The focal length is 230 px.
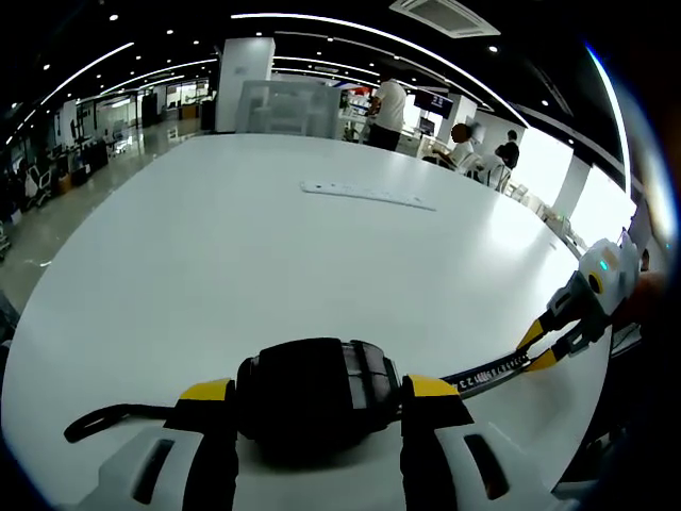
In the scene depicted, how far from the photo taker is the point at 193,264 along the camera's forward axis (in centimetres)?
21.3

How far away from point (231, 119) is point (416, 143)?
4.03 meters

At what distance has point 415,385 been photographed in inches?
3.34

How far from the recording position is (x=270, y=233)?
0.878ft

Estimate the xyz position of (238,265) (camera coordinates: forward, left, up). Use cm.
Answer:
(22.2, 9.3, 0.3)

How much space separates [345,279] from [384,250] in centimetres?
7.9

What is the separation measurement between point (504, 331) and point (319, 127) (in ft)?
3.32

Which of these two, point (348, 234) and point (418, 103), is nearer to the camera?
point (348, 234)

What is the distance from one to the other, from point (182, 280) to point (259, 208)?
15.7 centimetres

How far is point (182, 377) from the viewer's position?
0.429 feet

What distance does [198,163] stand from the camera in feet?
1.41

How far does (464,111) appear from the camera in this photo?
3.80 metres

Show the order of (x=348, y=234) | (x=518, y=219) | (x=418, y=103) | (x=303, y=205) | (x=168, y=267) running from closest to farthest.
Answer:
(x=168, y=267)
(x=348, y=234)
(x=303, y=205)
(x=518, y=219)
(x=418, y=103)

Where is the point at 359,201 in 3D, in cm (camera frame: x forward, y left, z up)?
(36.7, -5.2, 11.3)

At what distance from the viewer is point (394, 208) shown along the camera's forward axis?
1.224 ft

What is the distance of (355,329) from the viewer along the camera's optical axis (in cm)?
19.0

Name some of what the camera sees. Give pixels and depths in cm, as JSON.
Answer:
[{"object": "black tape measure case", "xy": [315, 397], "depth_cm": 7.1}, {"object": "power strip", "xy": [367, 194], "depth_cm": 39.3}]

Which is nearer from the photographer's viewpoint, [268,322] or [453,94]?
[268,322]
